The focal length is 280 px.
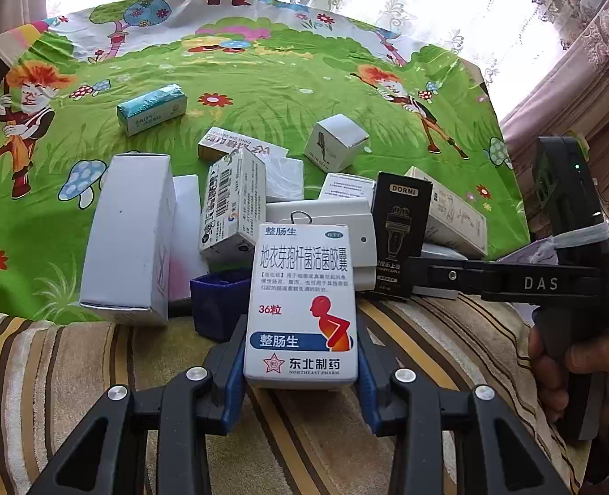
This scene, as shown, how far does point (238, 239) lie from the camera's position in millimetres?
146

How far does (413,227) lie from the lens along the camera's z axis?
17.7 cm

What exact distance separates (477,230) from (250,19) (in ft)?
1.836

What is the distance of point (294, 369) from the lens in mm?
89

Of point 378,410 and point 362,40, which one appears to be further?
point 362,40

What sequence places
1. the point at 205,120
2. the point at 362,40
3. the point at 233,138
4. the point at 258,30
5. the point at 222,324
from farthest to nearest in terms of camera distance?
the point at 362,40 > the point at 258,30 > the point at 205,120 > the point at 233,138 > the point at 222,324

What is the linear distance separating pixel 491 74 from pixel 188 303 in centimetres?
112.6

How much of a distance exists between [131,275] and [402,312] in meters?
0.159

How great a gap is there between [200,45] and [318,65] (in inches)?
8.17

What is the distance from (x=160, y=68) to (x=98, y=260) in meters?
0.344

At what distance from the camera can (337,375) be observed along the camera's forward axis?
0.088 m

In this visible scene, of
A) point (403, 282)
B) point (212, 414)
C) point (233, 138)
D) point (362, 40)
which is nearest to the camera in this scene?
point (212, 414)

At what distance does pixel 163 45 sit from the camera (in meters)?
0.331

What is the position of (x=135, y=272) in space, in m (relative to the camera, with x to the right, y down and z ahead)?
(-0.072, 0.011, 0.102)

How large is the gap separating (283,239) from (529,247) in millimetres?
425

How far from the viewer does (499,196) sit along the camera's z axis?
369 mm

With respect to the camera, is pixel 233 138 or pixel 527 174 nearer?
pixel 233 138

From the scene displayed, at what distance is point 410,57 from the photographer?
0.497m

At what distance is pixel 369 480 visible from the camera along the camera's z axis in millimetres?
78

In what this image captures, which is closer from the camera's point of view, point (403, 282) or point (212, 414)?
point (212, 414)

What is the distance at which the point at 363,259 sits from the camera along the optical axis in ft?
0.590

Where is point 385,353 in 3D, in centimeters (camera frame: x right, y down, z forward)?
(3.0, 3.8, 9.3)

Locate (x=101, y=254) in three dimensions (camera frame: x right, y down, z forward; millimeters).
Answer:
(-90, 3, 99)
